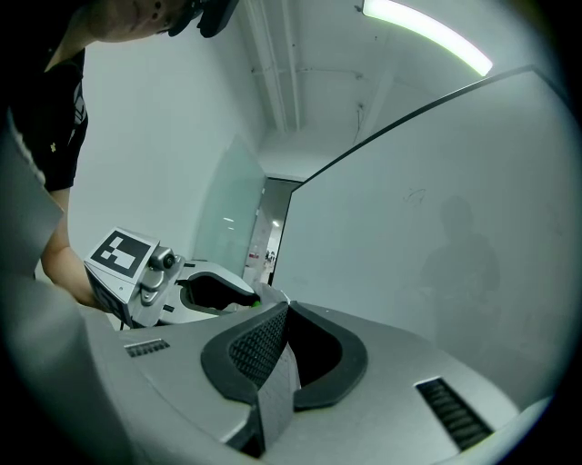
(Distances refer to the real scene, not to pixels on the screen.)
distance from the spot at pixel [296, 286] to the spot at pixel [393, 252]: 411 mm
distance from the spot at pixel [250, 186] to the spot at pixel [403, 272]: 1839 mm
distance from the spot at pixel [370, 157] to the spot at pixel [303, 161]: 1879 mm
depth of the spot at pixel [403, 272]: 220 mm
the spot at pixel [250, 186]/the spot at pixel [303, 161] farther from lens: The spot at pixel [303, 161]
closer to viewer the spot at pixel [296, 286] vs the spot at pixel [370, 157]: The spot at pixel [370, 157]
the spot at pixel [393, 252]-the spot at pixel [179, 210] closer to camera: The spot at pixel [393, 252]
